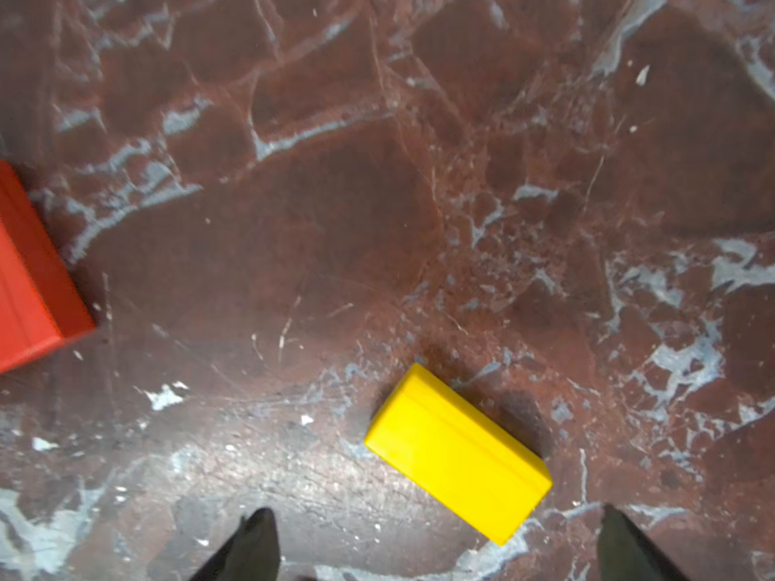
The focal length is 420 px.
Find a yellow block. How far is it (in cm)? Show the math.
Pixel: (430, 433)
Opposite edges: (387, 400), (530, 512)
Apparent size = √((530 - 387)² + (512 - 400)²) = 182 px
Real size ≈ 6.1 cm
Depth = focal length × real size / apparent size = 420 × 6.1 / 182 = 14.1 cm
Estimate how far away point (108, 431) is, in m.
0.154
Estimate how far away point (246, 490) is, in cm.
15.8
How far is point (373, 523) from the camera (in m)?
0.160
